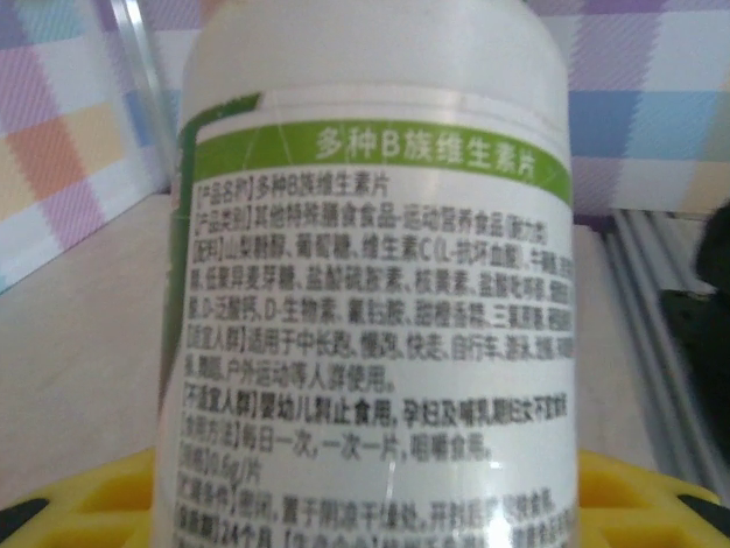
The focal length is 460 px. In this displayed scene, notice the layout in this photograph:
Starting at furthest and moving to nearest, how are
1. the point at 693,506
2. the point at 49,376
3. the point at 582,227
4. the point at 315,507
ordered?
the point at 582,227
the point at 49,376
the point at 693,506
the point at 315,507

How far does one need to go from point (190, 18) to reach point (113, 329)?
1.610ft

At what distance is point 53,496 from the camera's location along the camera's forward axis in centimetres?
6.3

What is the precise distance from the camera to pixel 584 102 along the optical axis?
609mm

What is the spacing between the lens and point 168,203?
30.03 inches

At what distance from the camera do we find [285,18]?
1.85 inches

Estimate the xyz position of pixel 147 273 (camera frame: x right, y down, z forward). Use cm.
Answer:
(-27.9, -0.1, 58.0)

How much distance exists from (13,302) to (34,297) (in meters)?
0.02

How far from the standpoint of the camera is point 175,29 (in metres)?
0.70

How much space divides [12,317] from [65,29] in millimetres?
398

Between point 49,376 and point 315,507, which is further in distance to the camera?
point 49,376

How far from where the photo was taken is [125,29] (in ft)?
2.27

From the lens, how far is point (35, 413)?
0.39m

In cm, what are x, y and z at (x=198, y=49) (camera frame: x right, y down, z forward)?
(-2.0, -2.7, 5.5)

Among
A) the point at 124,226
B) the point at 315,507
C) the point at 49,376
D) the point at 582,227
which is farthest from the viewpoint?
the point at 124,226

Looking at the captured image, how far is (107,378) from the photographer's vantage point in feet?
1.40

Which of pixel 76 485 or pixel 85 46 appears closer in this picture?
pixel 76 485

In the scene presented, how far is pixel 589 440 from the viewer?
0.35 meters

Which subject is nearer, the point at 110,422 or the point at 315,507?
the point at 315,507

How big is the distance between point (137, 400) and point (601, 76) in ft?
2.14

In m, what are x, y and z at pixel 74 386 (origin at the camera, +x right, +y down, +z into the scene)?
(-0.272, 0.105, 0.419)

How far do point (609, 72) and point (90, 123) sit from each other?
722 millimetres

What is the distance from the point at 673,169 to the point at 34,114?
2.792ft
